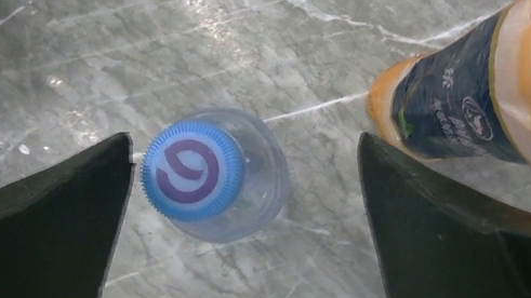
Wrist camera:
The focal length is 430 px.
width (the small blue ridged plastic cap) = 3.2 centimeters
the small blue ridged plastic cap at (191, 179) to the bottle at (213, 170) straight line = 0.7 centimeters
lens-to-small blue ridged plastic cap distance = 12.8 centimeters
